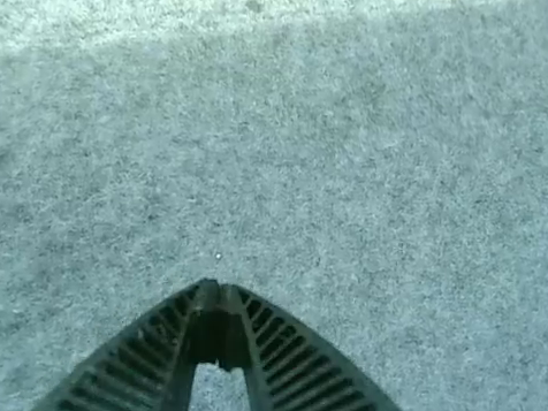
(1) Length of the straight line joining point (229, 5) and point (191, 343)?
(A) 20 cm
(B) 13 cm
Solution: (A) 20 cm
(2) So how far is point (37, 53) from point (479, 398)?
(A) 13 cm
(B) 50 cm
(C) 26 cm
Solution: (C) 26 cm
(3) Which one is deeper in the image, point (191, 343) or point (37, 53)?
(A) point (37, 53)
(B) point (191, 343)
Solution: (A) point (37, 53)
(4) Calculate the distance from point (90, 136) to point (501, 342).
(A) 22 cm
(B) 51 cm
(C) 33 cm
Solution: (A) 22 cm
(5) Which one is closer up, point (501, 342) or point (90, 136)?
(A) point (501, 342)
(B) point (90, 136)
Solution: (B) point (90, 136)
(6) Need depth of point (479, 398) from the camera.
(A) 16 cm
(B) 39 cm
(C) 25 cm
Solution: (C) 25 cm
